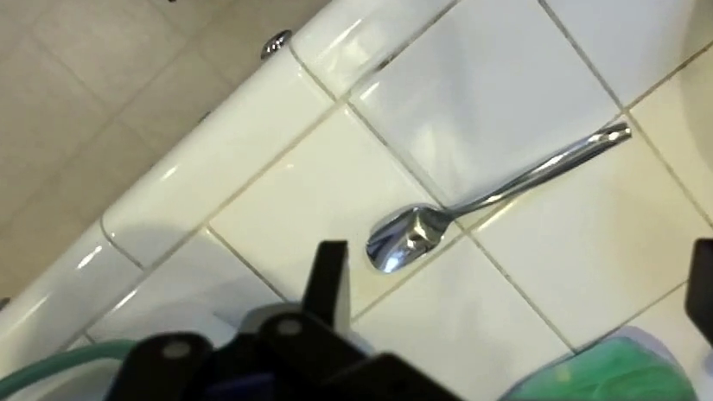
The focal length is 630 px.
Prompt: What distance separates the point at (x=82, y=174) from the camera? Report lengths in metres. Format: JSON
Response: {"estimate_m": 1.428}

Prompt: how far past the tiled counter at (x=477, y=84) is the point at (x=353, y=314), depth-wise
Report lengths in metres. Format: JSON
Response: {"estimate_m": 0.057}

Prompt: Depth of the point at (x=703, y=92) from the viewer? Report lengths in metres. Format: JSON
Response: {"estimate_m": 0.326}

